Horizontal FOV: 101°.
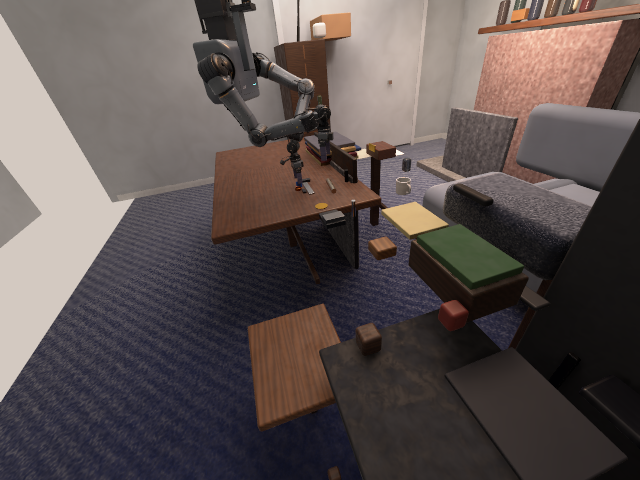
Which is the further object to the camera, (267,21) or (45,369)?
(267,21)

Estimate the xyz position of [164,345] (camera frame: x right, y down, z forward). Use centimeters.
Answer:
(-100.6, 68.2, 172.5)

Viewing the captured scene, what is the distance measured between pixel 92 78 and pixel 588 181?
4905 millimetres

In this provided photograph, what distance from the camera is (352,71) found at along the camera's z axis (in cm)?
381.8

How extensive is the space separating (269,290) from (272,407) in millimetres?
1194

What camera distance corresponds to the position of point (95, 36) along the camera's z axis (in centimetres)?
293.4

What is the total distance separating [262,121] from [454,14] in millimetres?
3220

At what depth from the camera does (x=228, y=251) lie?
2538mm

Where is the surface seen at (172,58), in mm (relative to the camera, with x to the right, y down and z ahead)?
(-1781, -2192, 3221)

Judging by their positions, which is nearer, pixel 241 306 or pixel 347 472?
pixel 347 472

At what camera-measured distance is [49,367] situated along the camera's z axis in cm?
167.1

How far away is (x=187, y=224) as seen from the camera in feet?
10.061

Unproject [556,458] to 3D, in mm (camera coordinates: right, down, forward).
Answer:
(539, 498, 608)

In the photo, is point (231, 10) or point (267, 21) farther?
point (267, 21)

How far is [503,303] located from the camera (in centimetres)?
80.1

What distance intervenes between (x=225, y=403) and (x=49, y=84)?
401.1 cm

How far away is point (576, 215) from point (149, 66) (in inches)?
165.68

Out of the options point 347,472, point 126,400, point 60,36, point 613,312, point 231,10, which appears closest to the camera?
point 613,312

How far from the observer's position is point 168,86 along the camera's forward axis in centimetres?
334.7

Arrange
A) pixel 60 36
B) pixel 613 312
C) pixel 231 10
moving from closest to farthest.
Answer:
pixel 613 312
pixel 231 10
pixel 60 36

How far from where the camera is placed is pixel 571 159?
1.914 metres

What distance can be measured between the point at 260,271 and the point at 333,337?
4.237 feet

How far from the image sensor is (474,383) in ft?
2.484
